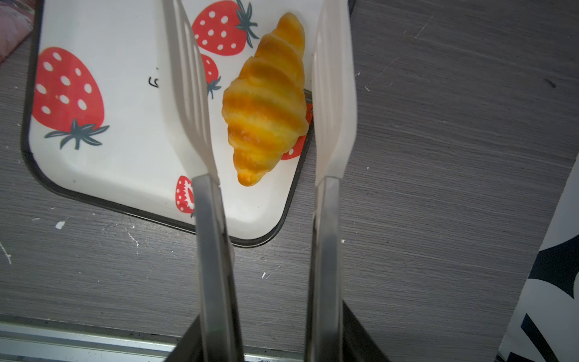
Input: depth check: the tray at pixel (119, 175) beyond the croissant at pixel (267, 103)? (Y/N)
Output: Y
Input: Not the pixel distance, the real one: how far is the croissant at pixel (267, 103) from the spot at pixel (189, 275) in centimetres? Leave out the unit.
Output: 20.7
Input: Is the spot at pixel (77, 234) less than 10 cm out from the lens? (Y/N)
Output: N
Input: distance from camera to the spot at pixel (309, 177) in centimetres? Leave out the unit.
Output: 23.2
Input: How much distance separates the camera from the spot at pixel (95, 204) in centimetres? Leave out the unit.
Output: 21.0
Input: which one is more distant the spot at pixel (425, 249) or the spot at pixel (441, 20)
Output: spot at pixel (425, 249)
Input: How far back from the lens is the spot at pixel (91, 230) in centimetres? Leave out the unit.
Output: 23.0
